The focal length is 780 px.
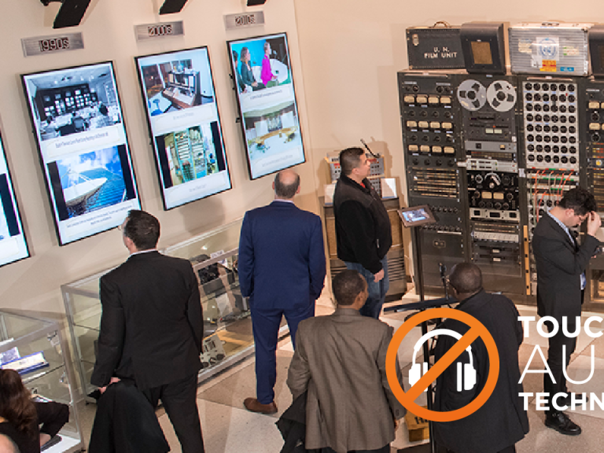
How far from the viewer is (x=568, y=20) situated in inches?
241

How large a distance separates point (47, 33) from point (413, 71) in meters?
2.91

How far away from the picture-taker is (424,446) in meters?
4.51

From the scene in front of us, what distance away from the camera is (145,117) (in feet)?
19.5

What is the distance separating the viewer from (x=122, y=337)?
406cm

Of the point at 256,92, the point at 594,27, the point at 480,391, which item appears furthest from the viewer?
the point at 256,92

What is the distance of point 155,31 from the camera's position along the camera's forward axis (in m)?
6.02

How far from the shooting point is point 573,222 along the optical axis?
4.35m

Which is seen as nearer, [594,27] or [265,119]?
[594,27]

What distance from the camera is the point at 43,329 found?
476 centimetres

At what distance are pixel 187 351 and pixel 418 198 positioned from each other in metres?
3.27

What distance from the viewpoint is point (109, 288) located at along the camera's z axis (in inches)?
156

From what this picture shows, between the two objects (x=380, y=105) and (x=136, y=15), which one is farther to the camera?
(x=380, y=105)

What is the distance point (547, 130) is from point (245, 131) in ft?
8.19

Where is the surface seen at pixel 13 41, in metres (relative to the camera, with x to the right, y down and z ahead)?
(-1.86, -1.20, 5.15)

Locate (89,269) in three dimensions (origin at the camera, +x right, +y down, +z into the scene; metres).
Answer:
(-1.53, 0.31, 5.72)

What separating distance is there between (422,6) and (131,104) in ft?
8.75

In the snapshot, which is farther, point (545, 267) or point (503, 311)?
point (545, 267)

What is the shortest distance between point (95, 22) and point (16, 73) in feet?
2.39

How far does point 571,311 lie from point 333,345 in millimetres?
1648

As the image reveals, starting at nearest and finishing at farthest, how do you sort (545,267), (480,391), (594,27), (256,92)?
(480,391) < (545,267) < (594,27) < (256,92)

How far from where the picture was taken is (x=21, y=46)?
17.0 feet

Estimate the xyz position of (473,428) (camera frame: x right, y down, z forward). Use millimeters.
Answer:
(769, 907, 3483)
